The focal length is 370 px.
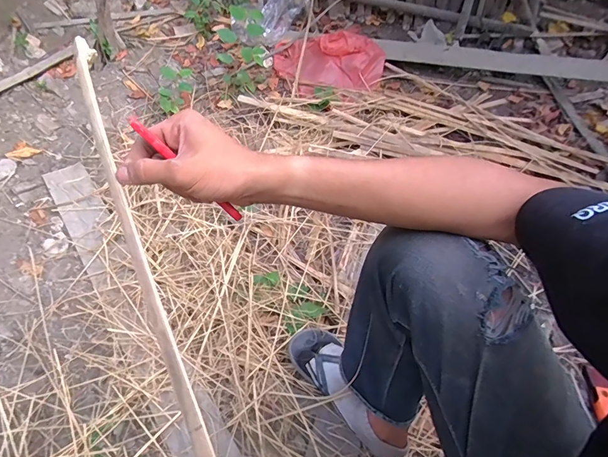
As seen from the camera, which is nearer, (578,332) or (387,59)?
(578,332)

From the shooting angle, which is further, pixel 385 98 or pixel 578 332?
pixel 385 98

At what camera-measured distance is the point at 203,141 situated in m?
0.31

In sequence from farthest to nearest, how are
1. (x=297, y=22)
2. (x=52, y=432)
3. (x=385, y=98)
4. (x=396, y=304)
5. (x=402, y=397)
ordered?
(x=297, y=22), (x=385, y=98), (x=52, y=432), (x=402, y=397), (x=396, y=304)

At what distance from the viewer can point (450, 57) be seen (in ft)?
4.40

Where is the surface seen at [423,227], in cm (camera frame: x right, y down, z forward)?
(11.5, -0.2, 36.8)

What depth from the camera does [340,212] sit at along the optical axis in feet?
1.19

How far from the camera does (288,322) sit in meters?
0.83

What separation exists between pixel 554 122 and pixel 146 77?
4.466 feet

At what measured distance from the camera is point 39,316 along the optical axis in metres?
0.78

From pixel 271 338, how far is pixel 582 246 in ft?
2.12

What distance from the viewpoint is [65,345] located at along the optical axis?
0.77m

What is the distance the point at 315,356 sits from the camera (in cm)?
76.8

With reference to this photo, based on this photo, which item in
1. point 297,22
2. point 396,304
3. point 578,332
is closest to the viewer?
point 578,332

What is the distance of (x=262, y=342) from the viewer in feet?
2.64

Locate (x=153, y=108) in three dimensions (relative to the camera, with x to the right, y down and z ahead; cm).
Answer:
(-48.7, -38.7, 114.2)

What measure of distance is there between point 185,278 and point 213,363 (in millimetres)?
202

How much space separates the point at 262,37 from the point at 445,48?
67.6cm

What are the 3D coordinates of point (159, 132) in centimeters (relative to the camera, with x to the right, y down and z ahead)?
(-13.3, -8.8, 32.5)

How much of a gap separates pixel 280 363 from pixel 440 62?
3.846 ft

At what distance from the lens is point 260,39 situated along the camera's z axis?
1.40 metres

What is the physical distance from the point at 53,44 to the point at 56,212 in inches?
25.78

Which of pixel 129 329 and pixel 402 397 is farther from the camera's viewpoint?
pixel 129 329
